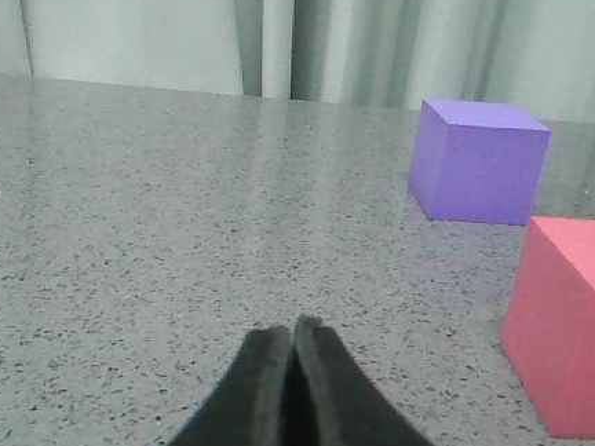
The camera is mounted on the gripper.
At what distance from the camera does the purple cube at (x=478, y=161) appear?
around 39.1 centimetres
Tell me the distance from the viewpoint to the point at (x=219, y=241).
around 35.1 centimetres
I want the one farther from the camera, the point at (x=484, y=387) or the point at (x=97, y=181).
the point at (x=97, y=181)
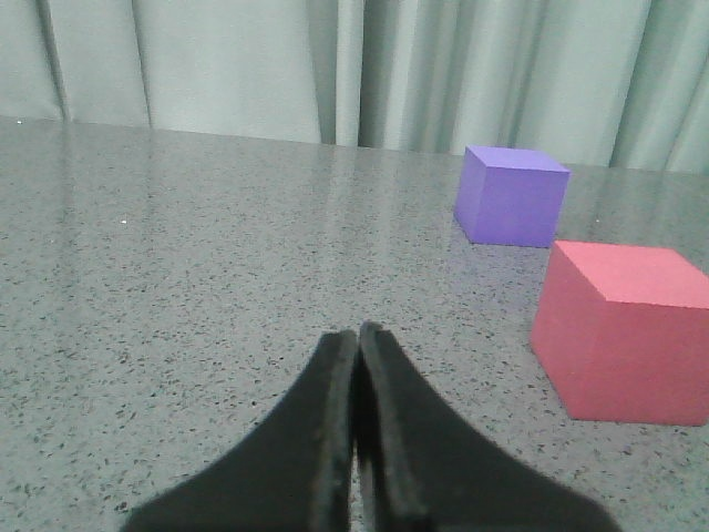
At what distance from the camera does the pink-red cube at (x=626, y=334) appear?
around 21.8 centimetres
Tell me the distance from the viewpoint to the point at (x=209, y=426).
around 21.2 centimetres
I want the one farther from the camera, the point at (x=288, y=95) or the point at (x=555, y=486).
the point at (x=288, y=95)
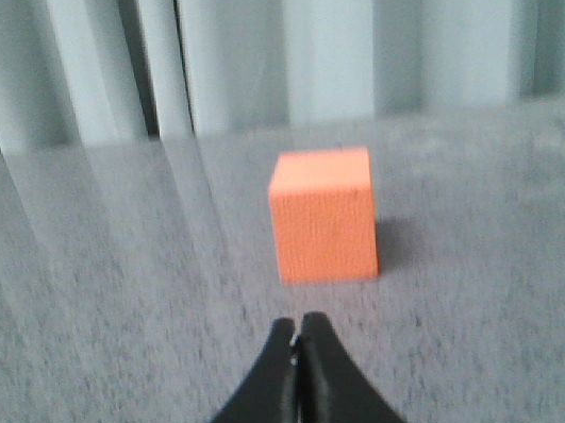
At what distance from the camera does the orange cube at (x=325, y=217) appear?
around 30.1 centimetres
Tell me the distance from the viewpoint to the point at (x=292, y=51).
around 64.0 centimetres
I want the one farther from the camera, the point at (x=505, y=420) or the point at (x=66, y=326).
the point at (x=66, y=326)
